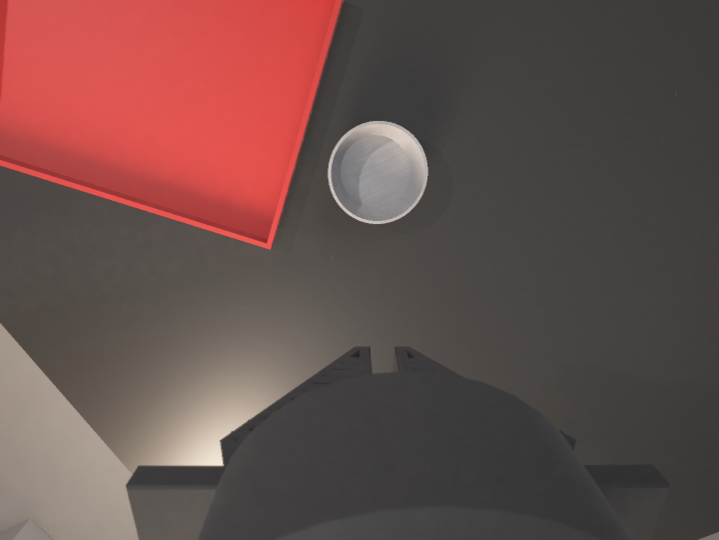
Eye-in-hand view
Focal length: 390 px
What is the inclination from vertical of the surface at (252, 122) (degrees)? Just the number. 90
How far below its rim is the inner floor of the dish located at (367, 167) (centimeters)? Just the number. 2.0
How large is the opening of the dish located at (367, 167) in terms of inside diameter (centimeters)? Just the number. 5.7
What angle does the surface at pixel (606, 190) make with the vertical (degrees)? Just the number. 90
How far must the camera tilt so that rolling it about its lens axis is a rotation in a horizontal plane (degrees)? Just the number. 18
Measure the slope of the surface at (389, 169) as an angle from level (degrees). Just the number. 0
